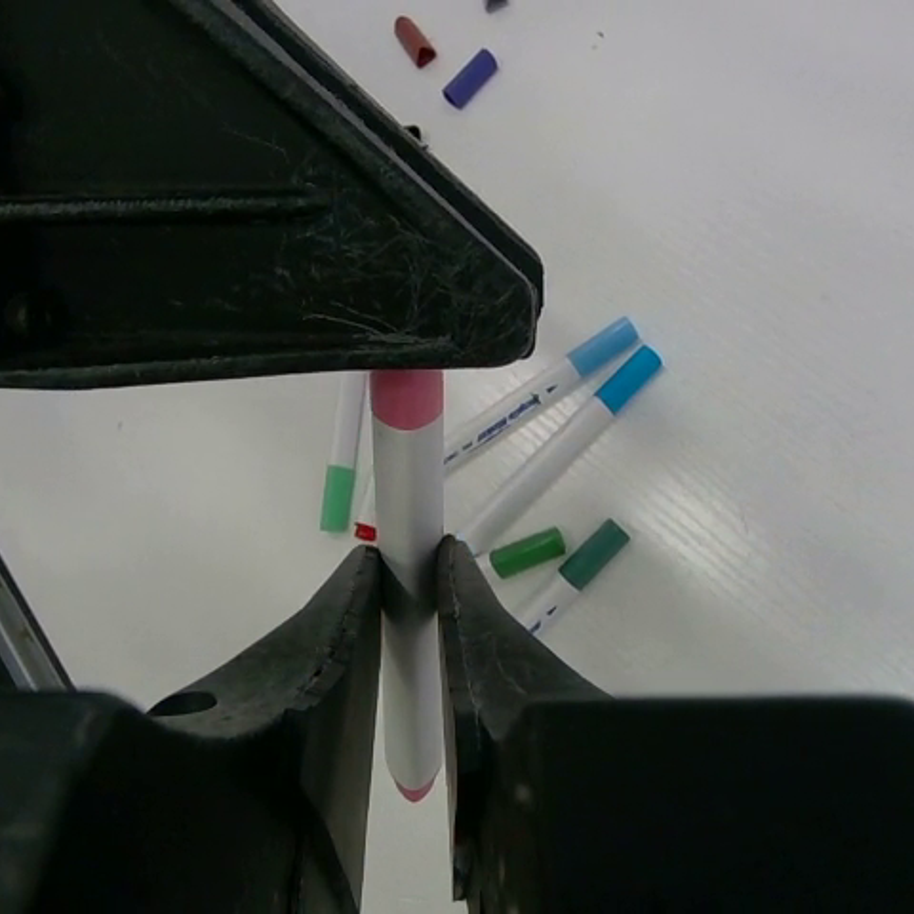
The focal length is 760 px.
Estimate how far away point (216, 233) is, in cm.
10.4
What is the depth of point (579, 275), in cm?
33.8
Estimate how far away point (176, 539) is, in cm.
38.7
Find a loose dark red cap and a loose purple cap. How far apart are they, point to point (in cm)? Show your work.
Loose dark red cap: at (417, 39), depth ≈ 40.1 cm
Loose purple cap: at (471, 77), depth ≈ 38.2 cm
Offset across the image ≈ 4.1 cm
Depth offset = 40.1 − 38.2 = 1.9 cm
Straight-line distance = √(offset across the image² + depth offset²) = √(4.1² + 1.9²) = 4.5 cm
